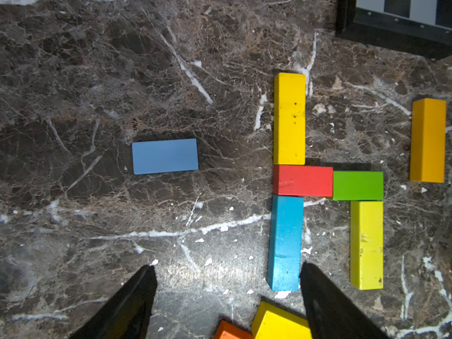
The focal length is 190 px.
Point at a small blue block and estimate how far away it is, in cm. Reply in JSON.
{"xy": [165, 156], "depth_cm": 18.3}
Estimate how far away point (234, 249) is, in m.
0.202
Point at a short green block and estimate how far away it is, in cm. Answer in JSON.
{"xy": [357, 185], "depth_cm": 20.4}
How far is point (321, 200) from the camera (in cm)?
21.5
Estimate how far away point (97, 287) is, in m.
0.185
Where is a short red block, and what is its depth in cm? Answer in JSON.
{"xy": [298, 180], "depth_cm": 19.6}
